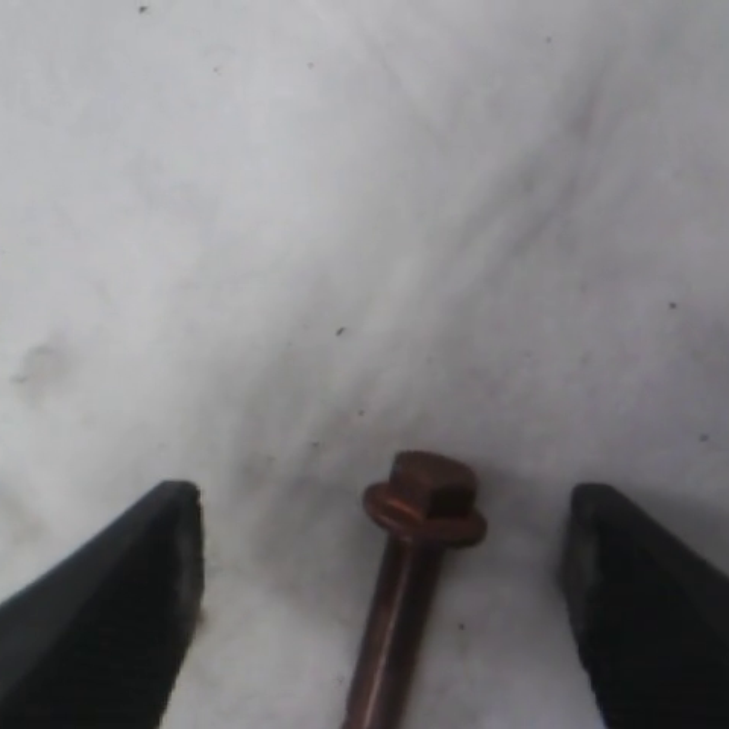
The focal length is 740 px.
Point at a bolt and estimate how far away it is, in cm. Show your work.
Location: (404, 623)
Opposite edges: (407, 696), (430, 452)
Apparent size = √((430 − 407)² + (696 − 452)²) = 245 px
Real size ≈ 4.3 cm
Distance from the camera = focal length × real size ÷ apparent size = 740 × 4.3 ÷ 245 = 13.0 cm
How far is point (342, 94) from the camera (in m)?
0.14
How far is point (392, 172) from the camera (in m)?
0.13
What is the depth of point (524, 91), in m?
0.13
